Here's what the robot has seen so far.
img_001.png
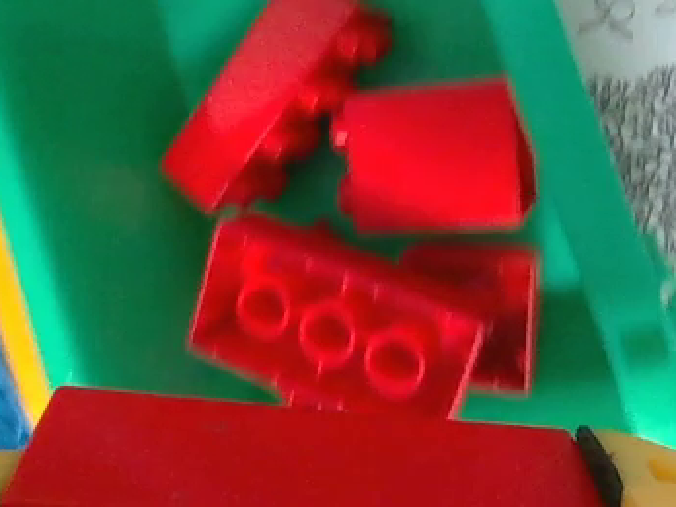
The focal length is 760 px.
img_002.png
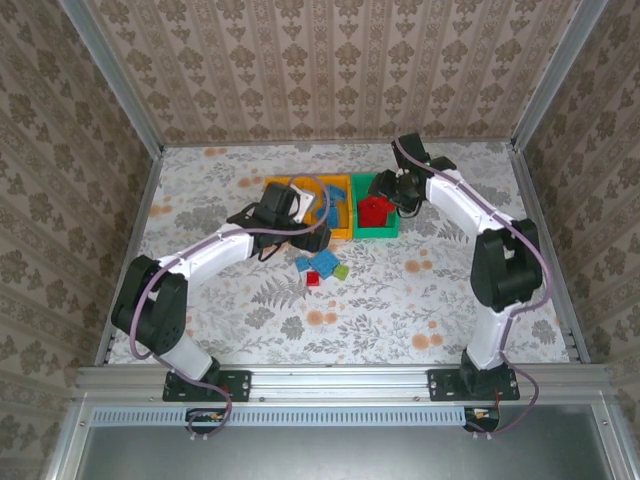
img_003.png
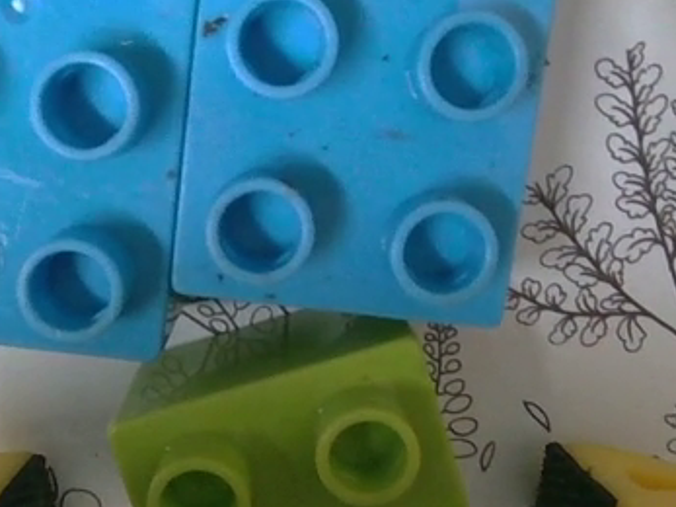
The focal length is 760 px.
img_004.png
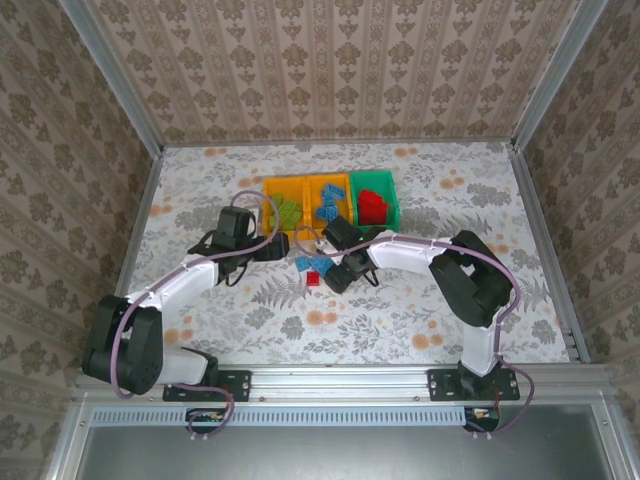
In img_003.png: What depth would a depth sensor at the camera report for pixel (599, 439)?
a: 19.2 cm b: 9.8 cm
b: 9.8 cm
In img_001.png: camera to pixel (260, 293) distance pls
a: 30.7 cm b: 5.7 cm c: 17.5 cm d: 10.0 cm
c: 17.5 cm
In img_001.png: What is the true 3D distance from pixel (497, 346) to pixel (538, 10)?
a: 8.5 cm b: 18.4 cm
a: 8.5 cm
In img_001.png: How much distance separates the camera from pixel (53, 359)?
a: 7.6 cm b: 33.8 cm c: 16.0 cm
c: 16.0 cm
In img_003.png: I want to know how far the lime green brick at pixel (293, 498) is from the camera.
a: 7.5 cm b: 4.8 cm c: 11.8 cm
a: 7.5 cm
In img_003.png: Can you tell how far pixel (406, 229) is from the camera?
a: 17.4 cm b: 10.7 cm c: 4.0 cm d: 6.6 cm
d: 6.6 cm
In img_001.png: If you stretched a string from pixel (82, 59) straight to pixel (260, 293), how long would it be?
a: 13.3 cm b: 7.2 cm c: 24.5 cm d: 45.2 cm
b: 7.2 cm
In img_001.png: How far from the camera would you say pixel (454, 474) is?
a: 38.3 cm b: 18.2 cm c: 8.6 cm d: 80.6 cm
c: 8.6 cm
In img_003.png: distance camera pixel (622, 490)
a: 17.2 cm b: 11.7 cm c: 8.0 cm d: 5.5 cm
c: 8.0 cm
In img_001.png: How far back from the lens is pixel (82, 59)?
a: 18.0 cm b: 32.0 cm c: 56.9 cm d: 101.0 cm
a: 18.0 cm
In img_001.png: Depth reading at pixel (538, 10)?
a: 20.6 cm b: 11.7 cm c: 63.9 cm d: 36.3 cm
b: 11.7 cm
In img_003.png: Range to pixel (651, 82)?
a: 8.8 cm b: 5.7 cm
a: 8.8 cm
